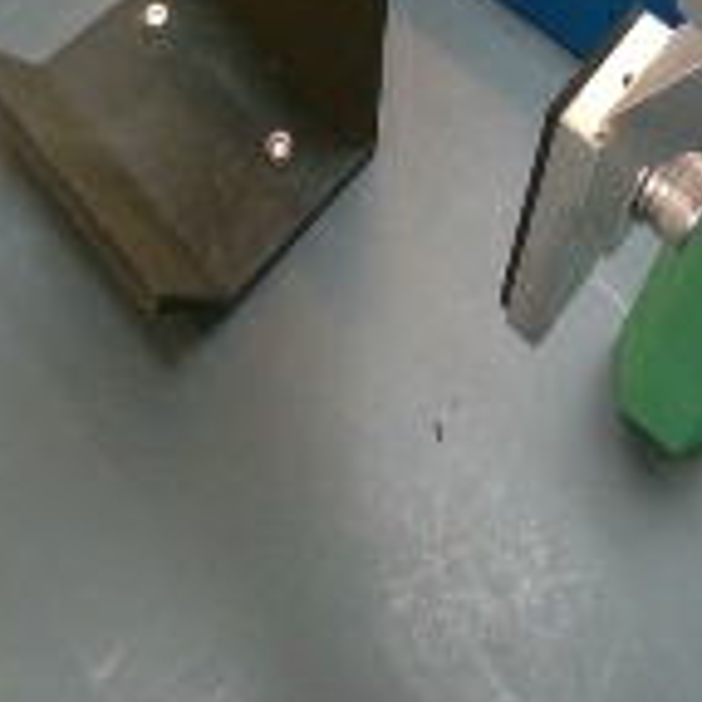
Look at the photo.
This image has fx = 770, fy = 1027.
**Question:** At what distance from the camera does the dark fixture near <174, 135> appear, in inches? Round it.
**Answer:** 11 in

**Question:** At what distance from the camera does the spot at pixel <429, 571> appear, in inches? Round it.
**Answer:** 10 in

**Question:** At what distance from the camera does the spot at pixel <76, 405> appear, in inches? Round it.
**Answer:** 10 in

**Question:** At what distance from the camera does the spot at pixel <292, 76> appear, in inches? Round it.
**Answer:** 12 in

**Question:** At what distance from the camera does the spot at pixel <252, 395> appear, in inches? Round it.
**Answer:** 10 in

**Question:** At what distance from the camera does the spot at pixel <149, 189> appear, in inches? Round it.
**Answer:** 11 in

